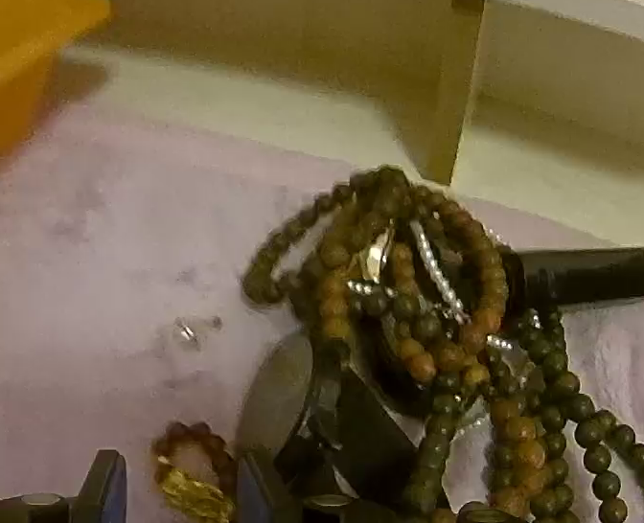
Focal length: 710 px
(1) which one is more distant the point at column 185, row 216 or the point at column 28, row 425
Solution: the point at column 185, row 216
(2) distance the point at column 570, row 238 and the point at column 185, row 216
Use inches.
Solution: approx. 6.1 inches
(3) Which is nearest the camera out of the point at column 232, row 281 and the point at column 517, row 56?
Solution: the point at column 232, row 281
